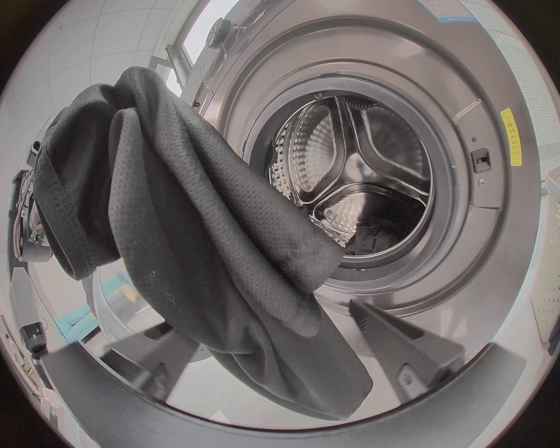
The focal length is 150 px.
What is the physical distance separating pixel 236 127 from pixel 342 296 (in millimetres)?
359

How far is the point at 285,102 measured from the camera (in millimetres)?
155

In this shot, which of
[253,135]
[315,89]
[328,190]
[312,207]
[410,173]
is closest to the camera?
[315,89]

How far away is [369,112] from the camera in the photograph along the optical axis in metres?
0.309

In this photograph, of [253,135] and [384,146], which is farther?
[384,146]

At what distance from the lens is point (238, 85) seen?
176 mm

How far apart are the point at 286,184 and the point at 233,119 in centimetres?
34.6

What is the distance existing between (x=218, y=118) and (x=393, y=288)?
401 mm

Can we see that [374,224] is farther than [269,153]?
Yes

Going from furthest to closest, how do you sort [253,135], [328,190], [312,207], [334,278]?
[312,207] > [328,190] > [334,278] > [253,135]

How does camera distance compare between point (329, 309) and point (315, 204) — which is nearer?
point (329, 309)

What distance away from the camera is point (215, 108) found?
0.704ft

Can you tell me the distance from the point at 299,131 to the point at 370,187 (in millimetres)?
283

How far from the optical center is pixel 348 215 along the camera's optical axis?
486 mm

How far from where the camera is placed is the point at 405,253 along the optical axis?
0.650ft

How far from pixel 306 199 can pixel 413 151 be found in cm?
37.6

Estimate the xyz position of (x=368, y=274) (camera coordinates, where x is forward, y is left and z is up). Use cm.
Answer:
(23.3, -15.1, -8.9)

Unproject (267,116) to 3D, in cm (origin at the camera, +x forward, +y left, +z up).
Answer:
(17.8, 1.8, 14.5)

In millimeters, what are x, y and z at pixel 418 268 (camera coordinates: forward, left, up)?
(149, -176, -58)

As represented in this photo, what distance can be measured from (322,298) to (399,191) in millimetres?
349

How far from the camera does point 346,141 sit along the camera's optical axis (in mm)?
367

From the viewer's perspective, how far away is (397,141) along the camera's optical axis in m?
0.300

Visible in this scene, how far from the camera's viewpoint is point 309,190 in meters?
0.536
